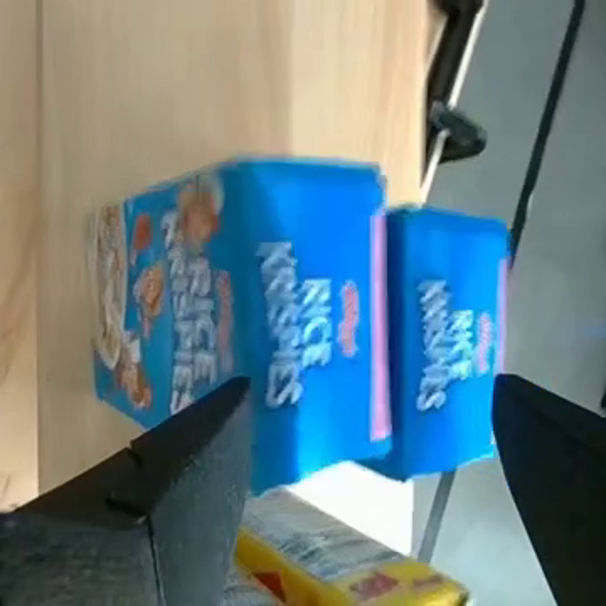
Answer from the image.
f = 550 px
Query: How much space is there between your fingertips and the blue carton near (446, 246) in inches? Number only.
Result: 2.0
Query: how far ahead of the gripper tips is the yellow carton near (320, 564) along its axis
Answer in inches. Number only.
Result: 1.3
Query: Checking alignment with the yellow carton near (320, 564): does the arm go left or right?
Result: left
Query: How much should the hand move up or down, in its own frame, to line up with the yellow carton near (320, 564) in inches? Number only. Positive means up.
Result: -3.0
